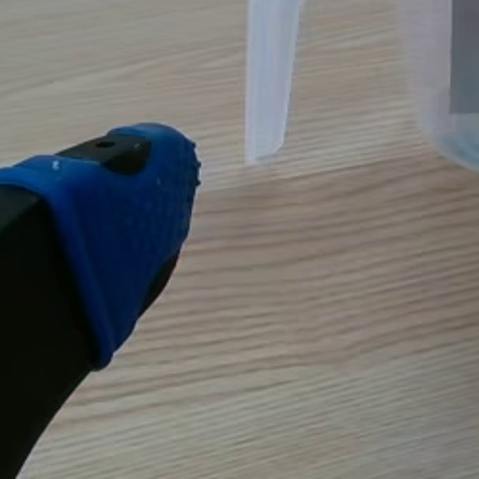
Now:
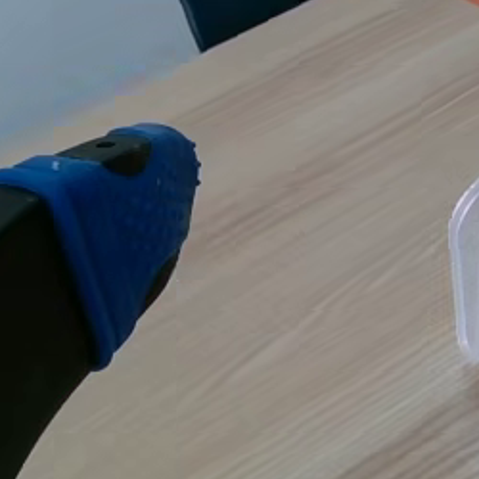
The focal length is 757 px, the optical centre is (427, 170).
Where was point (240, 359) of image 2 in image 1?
[30, 83]
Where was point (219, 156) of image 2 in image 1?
out of view
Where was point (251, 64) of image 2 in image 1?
out of view
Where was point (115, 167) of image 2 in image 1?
on the gripper
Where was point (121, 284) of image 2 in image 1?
on the gripper
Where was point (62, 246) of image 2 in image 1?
on the gripper
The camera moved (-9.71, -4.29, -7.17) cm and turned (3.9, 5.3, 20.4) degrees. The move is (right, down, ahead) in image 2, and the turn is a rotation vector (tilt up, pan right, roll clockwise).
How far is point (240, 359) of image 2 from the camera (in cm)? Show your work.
In image 1: (30, 83)
Lens distortion: too large to triangulate
Depth by eye ≈ 35.8 cm
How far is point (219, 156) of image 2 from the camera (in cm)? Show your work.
In image 1: out of view, so can't triangulate
Depth by eye ≈ 49.0 cm
